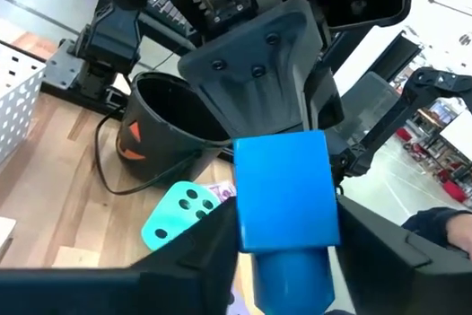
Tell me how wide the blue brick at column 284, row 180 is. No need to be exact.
Looks like 0.03 m.
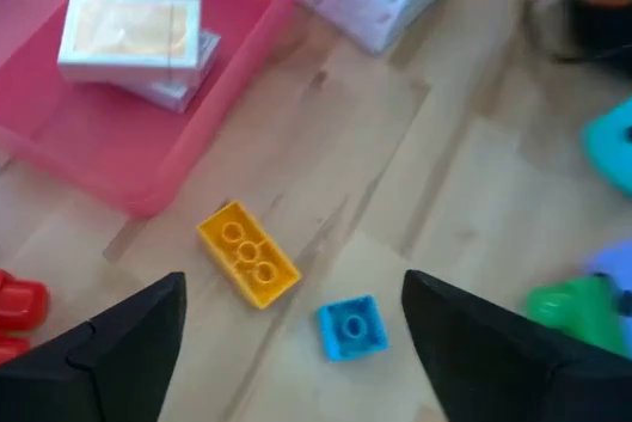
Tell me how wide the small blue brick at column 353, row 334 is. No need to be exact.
Looks like 0.04 m.
